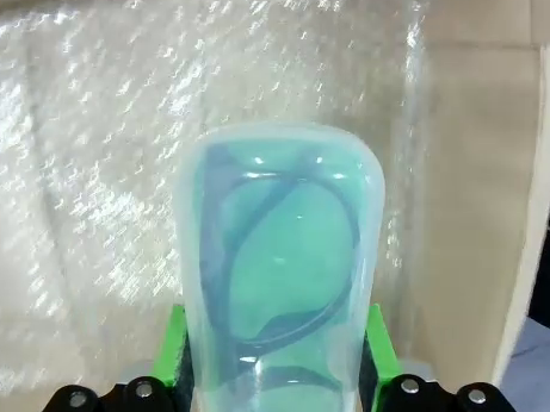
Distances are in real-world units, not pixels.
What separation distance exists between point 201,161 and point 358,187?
46 millimetres

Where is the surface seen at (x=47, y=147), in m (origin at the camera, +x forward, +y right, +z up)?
(0.213, -0.125, 0.033)

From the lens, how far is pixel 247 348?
0.128m

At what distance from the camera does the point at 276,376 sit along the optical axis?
0.130 m

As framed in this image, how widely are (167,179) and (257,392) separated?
135 mm

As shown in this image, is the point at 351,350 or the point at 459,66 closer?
the point at 351,350

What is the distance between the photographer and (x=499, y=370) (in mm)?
192

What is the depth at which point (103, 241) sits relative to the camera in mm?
236

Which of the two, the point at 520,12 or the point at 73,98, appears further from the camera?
the point at 73,98

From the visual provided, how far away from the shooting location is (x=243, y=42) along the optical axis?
0.211 meters

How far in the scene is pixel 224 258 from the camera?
0.124 meters

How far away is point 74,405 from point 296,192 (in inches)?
3.26

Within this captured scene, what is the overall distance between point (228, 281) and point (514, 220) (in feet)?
0.431

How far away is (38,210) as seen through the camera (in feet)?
0.735

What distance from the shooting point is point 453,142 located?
21.1cm

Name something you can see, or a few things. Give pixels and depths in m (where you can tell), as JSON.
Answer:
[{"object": "bubble wrap", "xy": [57, 163], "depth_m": 0.217}, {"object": "mint-green glasses case", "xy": [278, 235]}]

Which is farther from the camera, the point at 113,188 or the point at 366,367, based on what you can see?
the point at 113,188

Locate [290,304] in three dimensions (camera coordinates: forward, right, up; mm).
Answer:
(127, 4, -29)
